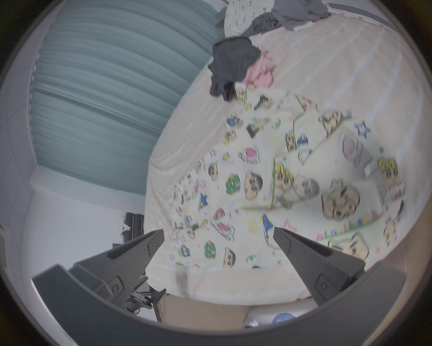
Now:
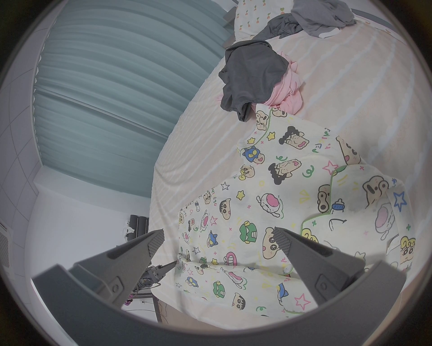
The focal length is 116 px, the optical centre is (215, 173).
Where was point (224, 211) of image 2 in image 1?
[212, 173]
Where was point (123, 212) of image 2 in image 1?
[118, 209]
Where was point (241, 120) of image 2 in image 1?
[226, 101]
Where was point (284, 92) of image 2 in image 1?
[256, 72]
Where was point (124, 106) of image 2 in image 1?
[119, 103]
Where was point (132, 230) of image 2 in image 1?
[128, 228]
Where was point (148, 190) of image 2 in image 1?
[143, 187]
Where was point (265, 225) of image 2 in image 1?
[246, 172]
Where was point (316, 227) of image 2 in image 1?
[287, 162]
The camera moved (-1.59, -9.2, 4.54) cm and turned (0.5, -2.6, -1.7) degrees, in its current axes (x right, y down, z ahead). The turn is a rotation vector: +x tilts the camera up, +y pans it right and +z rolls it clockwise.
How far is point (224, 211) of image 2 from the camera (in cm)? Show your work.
In image 1: (212, 173)
Lens distortion: small
Without the rotation = (212, 173) rotated by (-0.5, 2.6, 1.7) degrees = (217, 174)
Disparity in y = 174 - 211 = -37 px
Pixels from centre = 174 - 173 = 1 px
Depth = (focal length · move down - pixels from centre · move ahead) / disparity = (116 · (-9.2) - 1 · 4.54) / (-37) = (-1067.2 - 4.54) / (-37) = -1071.74 / (-37) = 29.0 cm
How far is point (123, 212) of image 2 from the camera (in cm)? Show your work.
In image 1: (118, 209)
Lens distortion: too large to triangulate
Depth ≈ 188.7 cm
